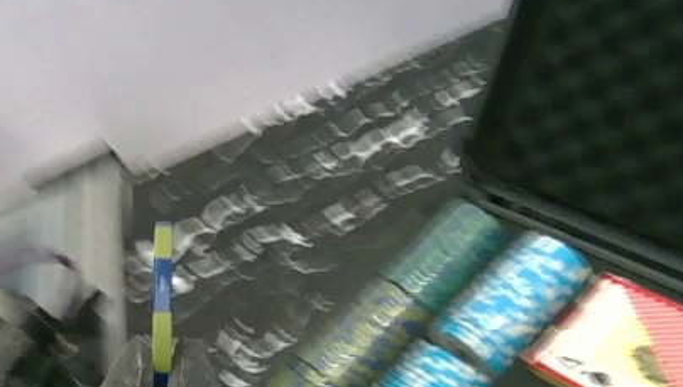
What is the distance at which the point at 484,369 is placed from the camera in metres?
0.383

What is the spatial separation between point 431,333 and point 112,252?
1.117 feet

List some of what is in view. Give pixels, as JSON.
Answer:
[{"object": "thin round chip", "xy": [163, 281]}]

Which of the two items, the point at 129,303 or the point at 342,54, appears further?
the point at 342,54

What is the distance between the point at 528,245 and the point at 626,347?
7.7cm

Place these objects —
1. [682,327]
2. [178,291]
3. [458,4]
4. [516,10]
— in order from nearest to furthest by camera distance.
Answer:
1. [682,327]
2. [516,10]
3. [178,291]
4. [458,4]

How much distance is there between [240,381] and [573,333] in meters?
0.219

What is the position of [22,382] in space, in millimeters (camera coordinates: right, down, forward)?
(-189, 112, 403)

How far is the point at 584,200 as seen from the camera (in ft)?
1.487

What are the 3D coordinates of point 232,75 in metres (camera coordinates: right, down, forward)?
(-0.105, -0.111, 0.699)

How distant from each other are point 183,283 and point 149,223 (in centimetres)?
9.5

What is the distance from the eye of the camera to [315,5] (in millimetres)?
678

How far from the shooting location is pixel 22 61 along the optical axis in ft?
2.097

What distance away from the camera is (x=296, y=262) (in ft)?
1.825

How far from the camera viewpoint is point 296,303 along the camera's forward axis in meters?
0.527

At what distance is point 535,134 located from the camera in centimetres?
47.8

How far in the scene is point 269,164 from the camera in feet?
2.135

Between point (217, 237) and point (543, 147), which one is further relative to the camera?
point (217, 237)
